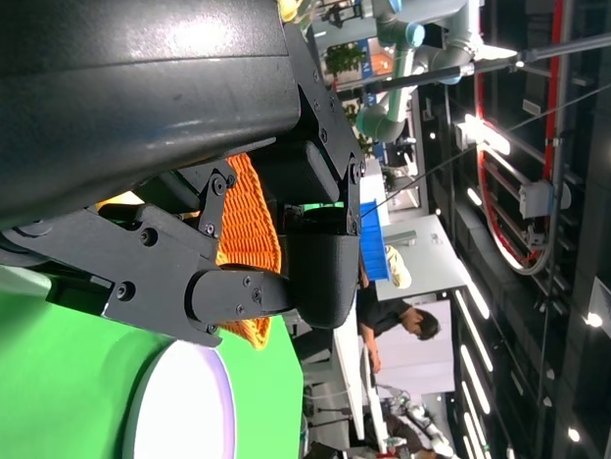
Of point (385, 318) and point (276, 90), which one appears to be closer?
point (276, 90)

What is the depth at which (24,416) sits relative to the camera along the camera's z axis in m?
0.239

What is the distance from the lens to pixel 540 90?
4.711m

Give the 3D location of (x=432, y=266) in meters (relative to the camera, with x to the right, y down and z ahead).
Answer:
(0.530, 0.154, 1.595)

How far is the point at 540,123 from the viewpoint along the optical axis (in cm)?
470.2

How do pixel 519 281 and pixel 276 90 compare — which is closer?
pixel 276 90

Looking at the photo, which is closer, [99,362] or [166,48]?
[166,48]

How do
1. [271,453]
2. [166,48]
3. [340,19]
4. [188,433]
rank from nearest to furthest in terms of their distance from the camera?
[166,48] → [188,433] → [271,453] → [340,19]

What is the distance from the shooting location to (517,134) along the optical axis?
5.210 meters

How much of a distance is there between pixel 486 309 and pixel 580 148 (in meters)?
2.857

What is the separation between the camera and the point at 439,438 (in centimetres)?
231.3

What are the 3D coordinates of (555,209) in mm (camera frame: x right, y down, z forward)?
(2897, -233, 4360)

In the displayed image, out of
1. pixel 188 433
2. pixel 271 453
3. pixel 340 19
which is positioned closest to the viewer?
pixel 188 433

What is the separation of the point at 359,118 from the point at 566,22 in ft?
10.220

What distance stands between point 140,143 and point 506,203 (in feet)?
21.248

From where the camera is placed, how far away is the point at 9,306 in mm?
243

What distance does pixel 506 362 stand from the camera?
229.98 inches

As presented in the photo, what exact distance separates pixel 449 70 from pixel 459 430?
6394mm

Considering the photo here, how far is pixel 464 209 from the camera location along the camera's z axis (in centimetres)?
647.4

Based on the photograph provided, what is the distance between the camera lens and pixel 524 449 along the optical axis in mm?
5662

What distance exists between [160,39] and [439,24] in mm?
1906

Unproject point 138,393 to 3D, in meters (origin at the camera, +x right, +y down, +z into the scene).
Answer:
(-0.144, 0.141, 0.327)

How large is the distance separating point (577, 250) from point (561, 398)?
195.3 centimetres
